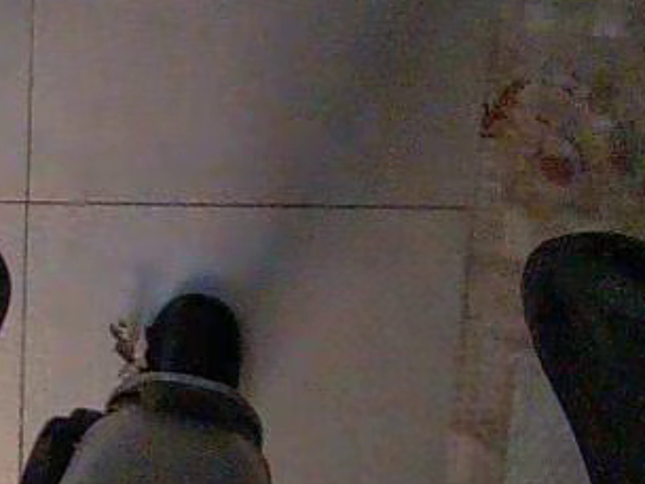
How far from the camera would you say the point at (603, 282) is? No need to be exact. The point at (603, 282) sits about 94 millimetres away.
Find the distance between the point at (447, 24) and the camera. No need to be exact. 661 millimetres, roughly.
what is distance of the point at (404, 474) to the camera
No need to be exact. Roughly 668 millimetres from the viewpoint.
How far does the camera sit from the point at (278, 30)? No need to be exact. Approximately 636 millimetres.
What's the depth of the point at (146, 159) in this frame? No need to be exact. 626 millimetres.
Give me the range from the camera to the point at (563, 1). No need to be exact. 672 millimetres.
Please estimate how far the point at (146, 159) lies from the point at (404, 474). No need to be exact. It comes to 300 millimetres.
